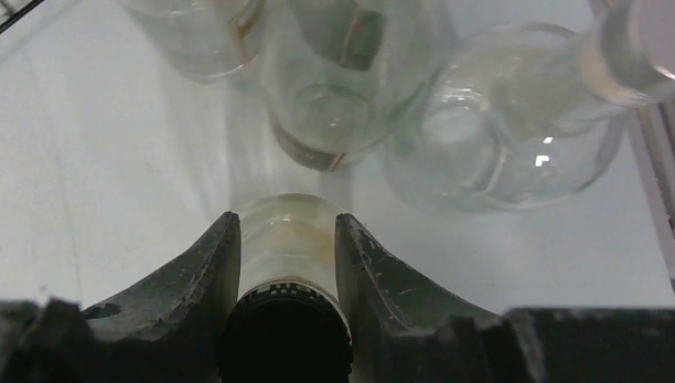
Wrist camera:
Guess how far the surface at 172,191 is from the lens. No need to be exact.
approximately 34 centimeters
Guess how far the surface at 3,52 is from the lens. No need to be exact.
approximately 34 centimeters
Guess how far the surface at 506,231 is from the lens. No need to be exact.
approximately 37 centimeters
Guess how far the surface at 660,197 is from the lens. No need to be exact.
approximately 40 centimeters
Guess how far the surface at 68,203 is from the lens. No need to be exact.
approximately 34 centimeters
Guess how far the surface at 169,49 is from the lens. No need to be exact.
approximately 29 centimeters
